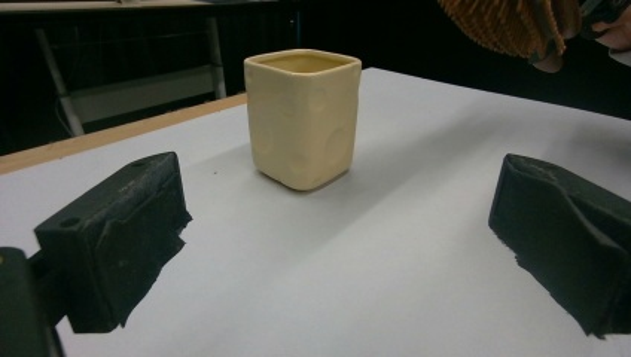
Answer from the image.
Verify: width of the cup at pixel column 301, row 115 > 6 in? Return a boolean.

False

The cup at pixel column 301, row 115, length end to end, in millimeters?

Approx. 139 mm

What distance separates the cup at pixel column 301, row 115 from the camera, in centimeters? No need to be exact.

Approx. 25 cm

